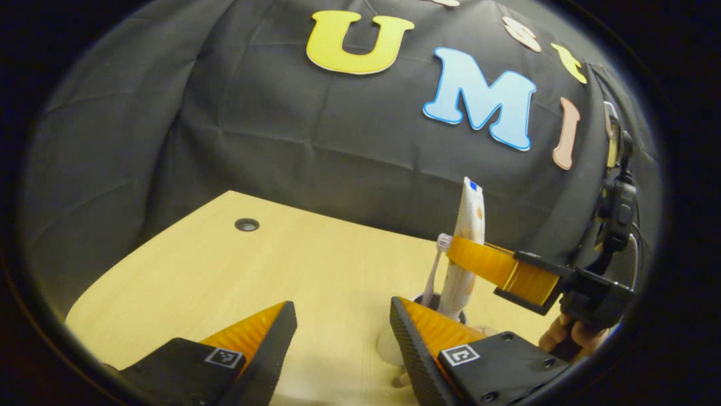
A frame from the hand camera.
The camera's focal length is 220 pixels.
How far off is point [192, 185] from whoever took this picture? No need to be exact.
About 66 centimetres.
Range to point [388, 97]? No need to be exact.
About 56 centimetres.
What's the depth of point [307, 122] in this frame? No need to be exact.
About 58 centimetres.
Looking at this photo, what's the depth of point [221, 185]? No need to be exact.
About 66 centimetres.
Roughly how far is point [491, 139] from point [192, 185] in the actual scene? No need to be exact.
About 111 centimetres.
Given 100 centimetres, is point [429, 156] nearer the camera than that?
Yes.
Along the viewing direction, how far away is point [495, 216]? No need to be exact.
About 65 centimetres.
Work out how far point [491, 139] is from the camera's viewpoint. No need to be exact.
About 59 centimetres.
